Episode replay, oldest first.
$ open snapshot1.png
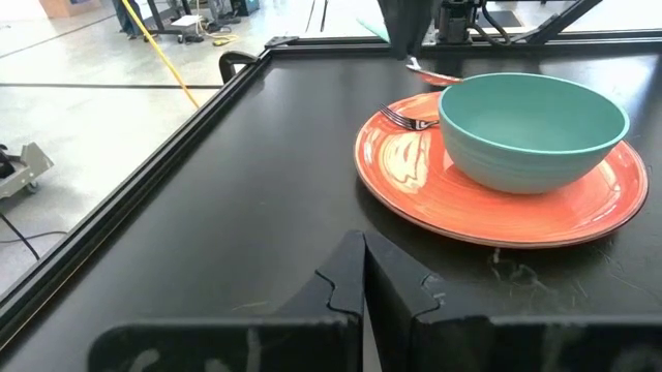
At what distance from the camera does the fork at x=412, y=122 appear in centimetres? 40.2cm.
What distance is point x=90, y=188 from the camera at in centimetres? 172.3cm.
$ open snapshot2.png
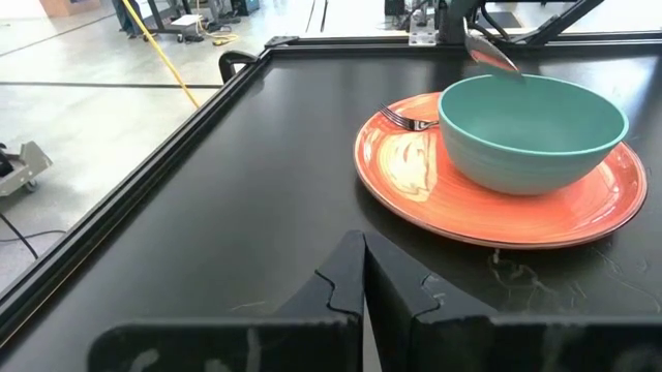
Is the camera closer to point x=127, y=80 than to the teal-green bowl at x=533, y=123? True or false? False.
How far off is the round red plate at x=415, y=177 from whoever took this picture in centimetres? 34.1cm.
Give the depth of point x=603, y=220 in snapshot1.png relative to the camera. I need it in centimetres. 25.5cm.
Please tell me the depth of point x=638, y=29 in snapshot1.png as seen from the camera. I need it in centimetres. 58.0cm.
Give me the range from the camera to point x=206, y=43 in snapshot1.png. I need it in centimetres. 337.8cm.
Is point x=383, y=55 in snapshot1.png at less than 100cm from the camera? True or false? True.
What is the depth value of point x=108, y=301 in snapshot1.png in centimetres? 27.3cm.
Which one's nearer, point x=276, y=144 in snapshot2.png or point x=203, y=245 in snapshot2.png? Point x=203, y=245 in snapshot2.png.
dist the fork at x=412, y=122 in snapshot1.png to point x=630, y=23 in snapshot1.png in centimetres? 55.0cm.
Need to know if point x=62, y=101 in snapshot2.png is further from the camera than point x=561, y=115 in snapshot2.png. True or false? True.
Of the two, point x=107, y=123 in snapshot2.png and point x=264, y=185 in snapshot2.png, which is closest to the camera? Point x=264, y=185 in snapshot2.png.
